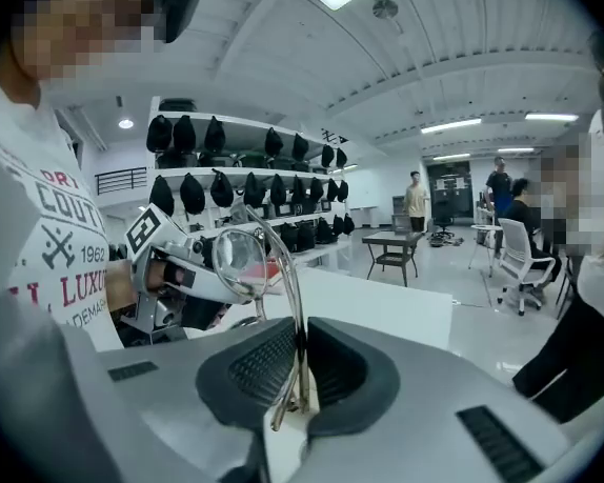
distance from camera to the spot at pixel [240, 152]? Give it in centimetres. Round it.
122 cm.
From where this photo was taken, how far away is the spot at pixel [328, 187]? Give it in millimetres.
About 1689 mm.
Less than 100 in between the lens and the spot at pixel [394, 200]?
nope
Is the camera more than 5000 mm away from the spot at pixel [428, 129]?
nope
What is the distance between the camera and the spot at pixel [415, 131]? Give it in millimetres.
2696 mm.
